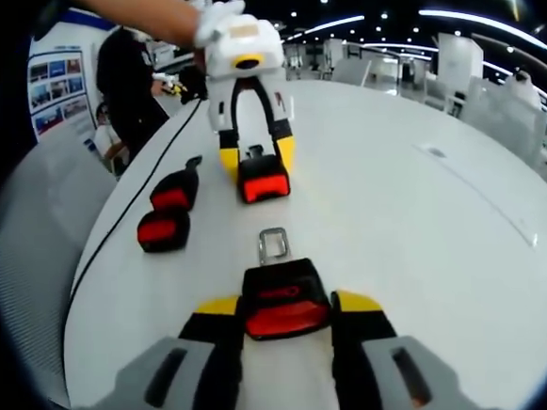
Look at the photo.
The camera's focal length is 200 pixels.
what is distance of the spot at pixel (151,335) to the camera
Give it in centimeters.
10.4 cm
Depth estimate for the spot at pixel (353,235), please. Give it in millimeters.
161 mm
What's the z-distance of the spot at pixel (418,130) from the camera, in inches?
14.5 in
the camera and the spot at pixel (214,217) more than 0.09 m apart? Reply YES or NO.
YES
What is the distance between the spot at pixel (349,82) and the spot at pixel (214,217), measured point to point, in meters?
1.493 m
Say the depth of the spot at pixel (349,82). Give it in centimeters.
119.0 cm
